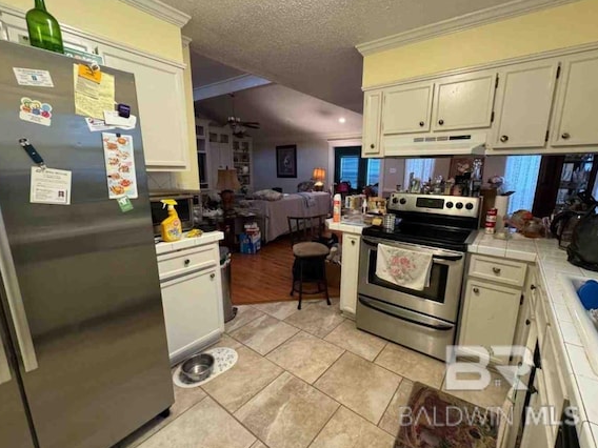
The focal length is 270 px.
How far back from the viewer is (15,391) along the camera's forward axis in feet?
3.44

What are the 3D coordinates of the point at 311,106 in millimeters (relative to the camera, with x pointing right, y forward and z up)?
(301, 6073, 2622)

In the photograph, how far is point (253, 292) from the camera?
10.5 ft

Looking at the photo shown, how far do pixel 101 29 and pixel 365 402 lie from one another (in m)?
2.72

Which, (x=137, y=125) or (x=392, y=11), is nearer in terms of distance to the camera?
(x=137, y=125)

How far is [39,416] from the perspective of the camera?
1113 mm

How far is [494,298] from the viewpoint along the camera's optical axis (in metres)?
1.72

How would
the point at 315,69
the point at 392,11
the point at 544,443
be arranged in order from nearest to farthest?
the point at 544,443, the point at 392,11, the point at 315,69

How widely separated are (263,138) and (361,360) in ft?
25.3

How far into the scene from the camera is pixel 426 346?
6.55ft

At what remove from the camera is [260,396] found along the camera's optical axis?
170 centimetres

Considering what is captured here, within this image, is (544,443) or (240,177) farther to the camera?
(240,177)

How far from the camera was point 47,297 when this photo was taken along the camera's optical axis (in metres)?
1.08

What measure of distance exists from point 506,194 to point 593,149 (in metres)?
0.53

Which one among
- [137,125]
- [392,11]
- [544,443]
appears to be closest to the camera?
[544,443]

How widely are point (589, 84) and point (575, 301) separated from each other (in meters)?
1.51

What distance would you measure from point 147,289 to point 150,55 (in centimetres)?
151

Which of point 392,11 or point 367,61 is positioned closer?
point 392,11

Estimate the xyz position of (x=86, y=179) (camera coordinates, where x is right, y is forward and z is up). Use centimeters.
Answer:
(-86, 116, 18)

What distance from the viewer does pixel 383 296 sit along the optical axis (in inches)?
84.5

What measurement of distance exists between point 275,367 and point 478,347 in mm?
1443

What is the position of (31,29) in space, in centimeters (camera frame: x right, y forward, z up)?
(-106, 113, 77)

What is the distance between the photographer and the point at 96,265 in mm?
1196
